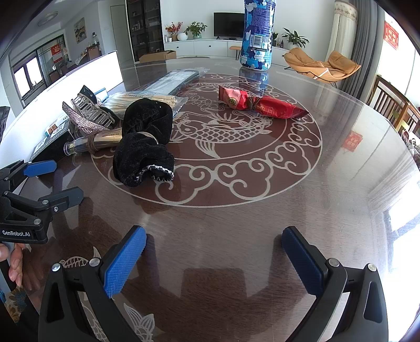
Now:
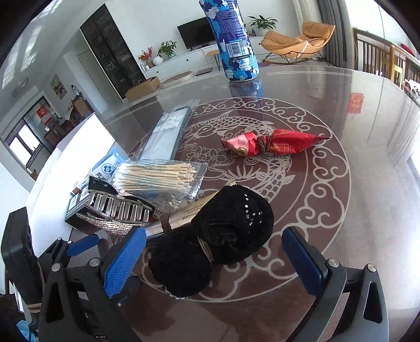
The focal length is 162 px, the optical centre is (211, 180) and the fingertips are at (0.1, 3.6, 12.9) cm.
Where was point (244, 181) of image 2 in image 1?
[228, 122]
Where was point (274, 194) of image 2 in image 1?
[250, 136]
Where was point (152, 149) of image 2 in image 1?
[152, 89]
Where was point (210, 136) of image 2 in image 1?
[210, 92]
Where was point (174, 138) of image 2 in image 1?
[175, 86]
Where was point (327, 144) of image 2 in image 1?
[307, 125]
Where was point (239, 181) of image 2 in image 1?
[222, 121]
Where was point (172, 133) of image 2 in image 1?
[175, 83]
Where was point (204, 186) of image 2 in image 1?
[192, 118]
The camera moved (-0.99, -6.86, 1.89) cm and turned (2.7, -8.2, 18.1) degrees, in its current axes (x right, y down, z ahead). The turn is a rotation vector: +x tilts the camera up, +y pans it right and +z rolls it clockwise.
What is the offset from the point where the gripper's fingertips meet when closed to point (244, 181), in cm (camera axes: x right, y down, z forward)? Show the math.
Match in image 1: (228, 122)
Lens distortion: small
Without the rotation = (228, 122) rotated by (-2.7, 8.2, -18.1) degrees = (233, 123)
Shift in y = 123 − 181 = -58 px
Pixels from centre = 123 − 180 = -57 px
Depth = (focal length × move down − pixels from centre × move ahead) ÷ shift = (162 × (-6.86) − (-57) × 1.89) ÷ (-58) = (-1111.32 − (-107.73)) ÷ (-58) = -1003.59 ÷ (-58) = 17.3 cm
Right of the camera = (x − centre x) × depth ÷ focal length = (244 − 211) × 17.3 ÷ 162 = 3.5 cm
Down from the camera = (y − centre y) × depth ÷ focal length = (181 − 180) × 17.3 ÷ 162 = 0.1 cm
Offset = (right, down, depth) − fingertips = (3.5, 0.1, 17.3) − (0.1, 3.6, 12.9) = (3.4, -3.5, 4.4) cm
If I closed now, would that point be between the fingertips? no
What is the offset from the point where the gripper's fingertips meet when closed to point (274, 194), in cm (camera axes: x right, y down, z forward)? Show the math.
Match in image 1: (250, 136)
Lens distortion: small
Without the rotation = (250, 136) rotated by (-2.7, 8.2, -18.1) degrees = (259, 129)
Shift in y = 129 − 194 = -65 px
Pixels from centre = 129 − 180 = -51 px
Depth = (focal length × move down − pixels from centre × move ahead) ÷ shift = (162 × (-6.86) − (-51) × 1.89) ÷ (-65) = (-1111.32 − (-96.39)) ÷ (-65) = -1014.93 ÷ (-65) = 15.6 cm
Right of the camera ≈ 6.4 cm
Down from the camera ≈ 1.4 cm
Offset = (right, down, depth) − fingertips = (6.4, 1.4, 15.6) − (0.1, 3.6, 12.9) = (6.3, -2.2, 2.7) cm
If I closed now, would that point be between the fingertips? no
